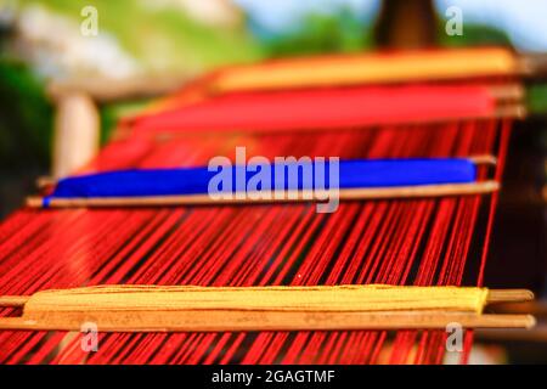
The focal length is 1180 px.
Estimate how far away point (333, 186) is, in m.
1.60
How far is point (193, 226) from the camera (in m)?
1.60
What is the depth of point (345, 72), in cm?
197.5
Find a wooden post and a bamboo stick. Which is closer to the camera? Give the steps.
Wooden post: at (74, 133), depth ≈ 205.5 cm
Bamboo stick: at (286, 199), depth ≈ 160.3 cm
Compare the depths: 160.3 < 205.5
Answer: bamboo stick
